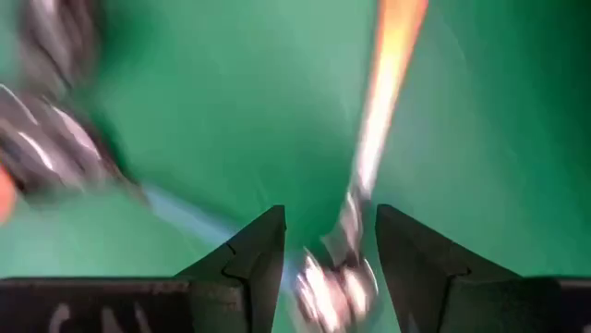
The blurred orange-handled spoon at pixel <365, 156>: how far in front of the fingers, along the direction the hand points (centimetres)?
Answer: 3 centimetres.
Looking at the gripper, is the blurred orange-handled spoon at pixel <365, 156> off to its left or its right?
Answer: Right.
